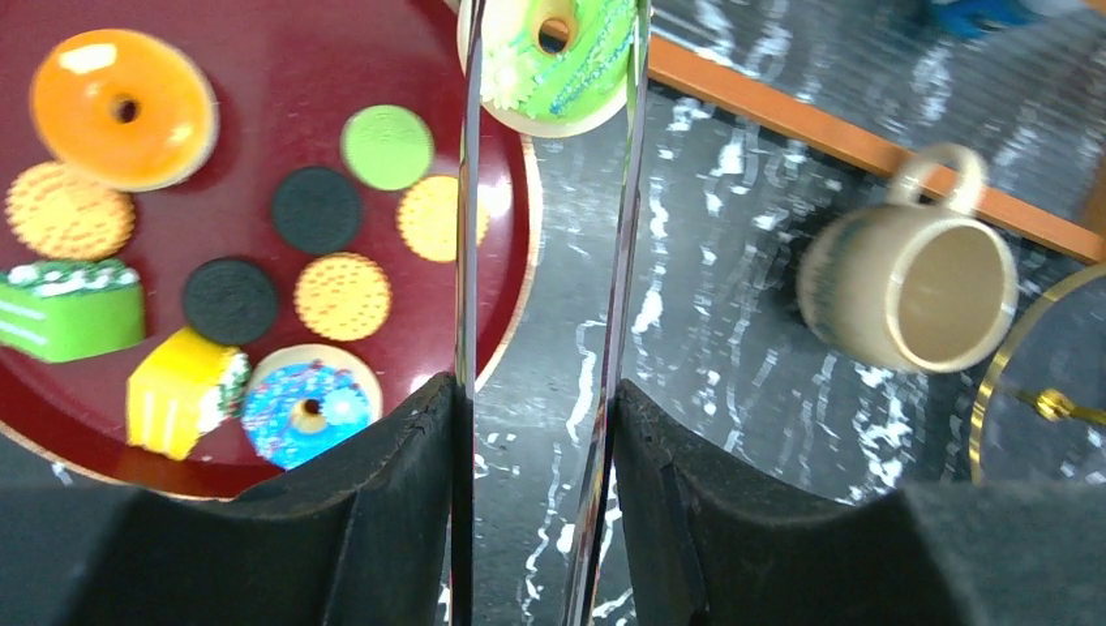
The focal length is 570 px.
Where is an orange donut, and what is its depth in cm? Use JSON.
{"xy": [124, 114], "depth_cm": 25.5}
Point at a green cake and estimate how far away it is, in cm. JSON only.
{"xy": [71, 300], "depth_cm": 24.6}
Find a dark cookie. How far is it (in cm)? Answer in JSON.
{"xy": [232, 305], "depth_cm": 28.7}
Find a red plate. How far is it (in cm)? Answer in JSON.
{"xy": [305, 61], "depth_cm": 28.7}
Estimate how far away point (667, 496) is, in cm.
7.8
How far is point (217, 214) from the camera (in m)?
0.290
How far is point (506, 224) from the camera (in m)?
0.324
